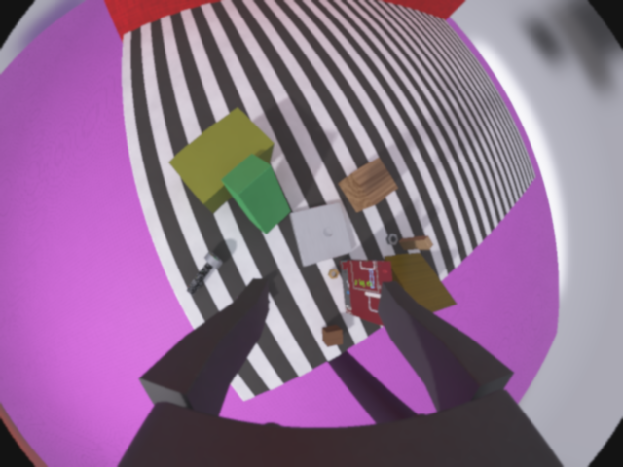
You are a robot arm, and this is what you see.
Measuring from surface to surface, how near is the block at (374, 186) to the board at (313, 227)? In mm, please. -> ~18 millimeters
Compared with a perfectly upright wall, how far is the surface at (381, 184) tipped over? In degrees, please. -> ~90 degrees
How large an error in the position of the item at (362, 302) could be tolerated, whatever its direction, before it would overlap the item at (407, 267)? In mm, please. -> ~51 millimeters
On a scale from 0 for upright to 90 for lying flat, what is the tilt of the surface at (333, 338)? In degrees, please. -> ~90 degrees
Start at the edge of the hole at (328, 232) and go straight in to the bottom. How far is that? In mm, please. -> ~5 millimeters
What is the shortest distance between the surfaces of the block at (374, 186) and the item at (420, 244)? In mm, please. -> ~78 millimeters
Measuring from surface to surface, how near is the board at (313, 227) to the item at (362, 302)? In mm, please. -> ~8 millimeters
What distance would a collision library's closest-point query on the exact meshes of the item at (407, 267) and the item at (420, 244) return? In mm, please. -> ~6 millimeters
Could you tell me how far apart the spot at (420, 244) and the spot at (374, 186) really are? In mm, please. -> ~108 millimeters
